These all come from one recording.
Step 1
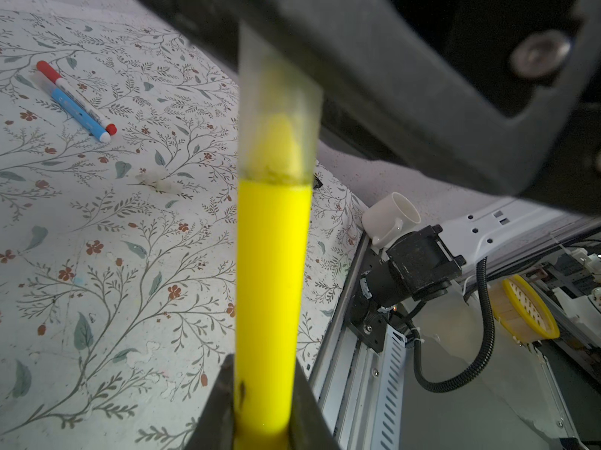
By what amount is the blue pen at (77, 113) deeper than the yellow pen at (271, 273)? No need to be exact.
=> Just about 25 cm.
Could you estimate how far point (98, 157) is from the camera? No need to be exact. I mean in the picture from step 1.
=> It's roughly 30 cm from the lens.
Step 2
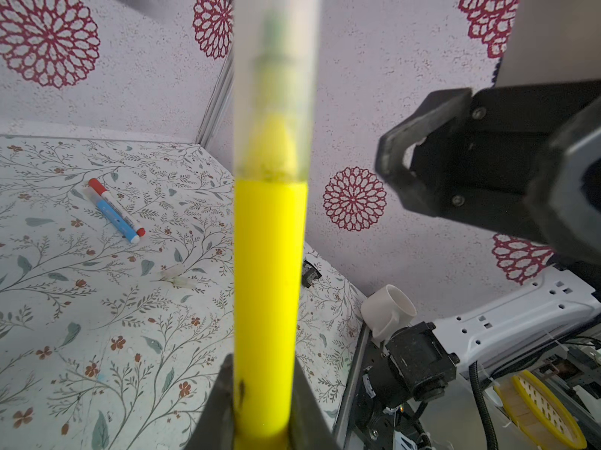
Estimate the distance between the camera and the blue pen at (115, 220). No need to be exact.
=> That's 38 cm.
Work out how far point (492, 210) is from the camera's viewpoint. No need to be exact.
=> About 15 cm from the camera.
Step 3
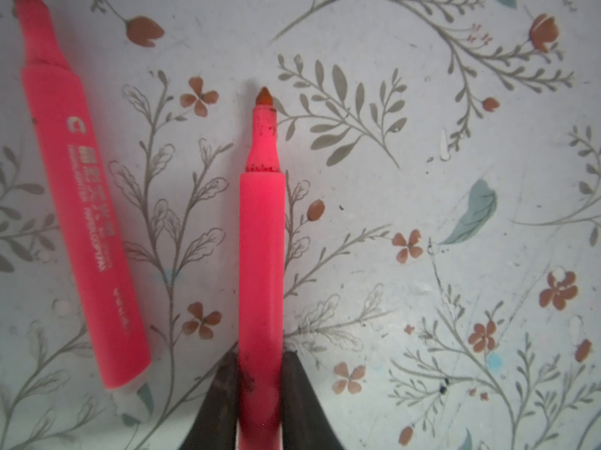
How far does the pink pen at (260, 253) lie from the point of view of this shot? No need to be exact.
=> It's roughly 8 cm from the lens.
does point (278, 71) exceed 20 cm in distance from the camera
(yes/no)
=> no
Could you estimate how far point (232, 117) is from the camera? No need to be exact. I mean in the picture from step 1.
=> That's 56 cm.
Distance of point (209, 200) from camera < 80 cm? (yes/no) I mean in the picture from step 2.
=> yes
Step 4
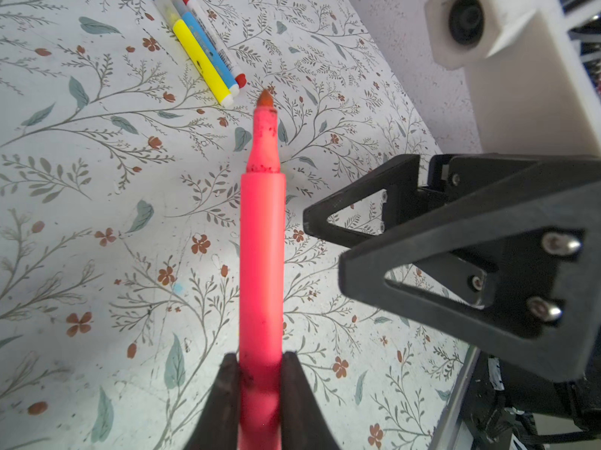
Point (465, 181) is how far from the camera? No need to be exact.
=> 14 cm or so.
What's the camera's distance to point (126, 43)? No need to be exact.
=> Roughly 22 cm.
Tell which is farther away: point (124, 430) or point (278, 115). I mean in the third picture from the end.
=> Point (124, 430), it's more distant.
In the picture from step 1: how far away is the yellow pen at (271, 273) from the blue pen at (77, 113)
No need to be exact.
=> About 42 cm.
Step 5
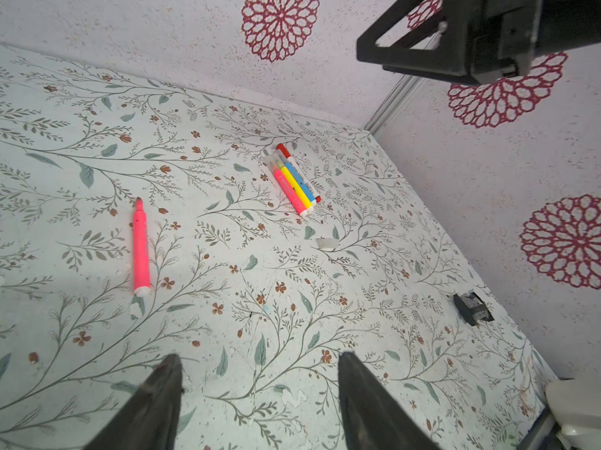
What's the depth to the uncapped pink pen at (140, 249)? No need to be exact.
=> About 26 cm.
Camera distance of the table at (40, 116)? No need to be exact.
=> Around 29 cm.
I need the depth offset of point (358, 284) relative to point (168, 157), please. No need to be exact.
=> 7 cm, approximately.
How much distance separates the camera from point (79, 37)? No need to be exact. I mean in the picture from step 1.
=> Roughly 41 cm.
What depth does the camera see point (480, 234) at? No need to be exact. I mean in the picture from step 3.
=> Depth: 11 cm.
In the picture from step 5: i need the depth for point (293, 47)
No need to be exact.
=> I'd estimate 59 cm.
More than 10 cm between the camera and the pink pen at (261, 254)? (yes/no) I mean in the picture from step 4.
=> no
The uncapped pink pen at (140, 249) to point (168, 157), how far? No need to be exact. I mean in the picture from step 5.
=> Best guess: 17 cm.
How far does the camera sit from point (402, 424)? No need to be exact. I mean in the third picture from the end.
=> Maybe 11 cm.
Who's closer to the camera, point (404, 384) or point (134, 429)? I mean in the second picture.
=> Point (134, 429).
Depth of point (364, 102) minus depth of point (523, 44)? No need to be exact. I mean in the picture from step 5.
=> Around 68 cm deeper.
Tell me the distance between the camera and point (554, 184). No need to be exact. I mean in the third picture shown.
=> Approximately 12 cm.
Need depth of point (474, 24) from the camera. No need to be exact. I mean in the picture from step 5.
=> 16 cm from the camera.
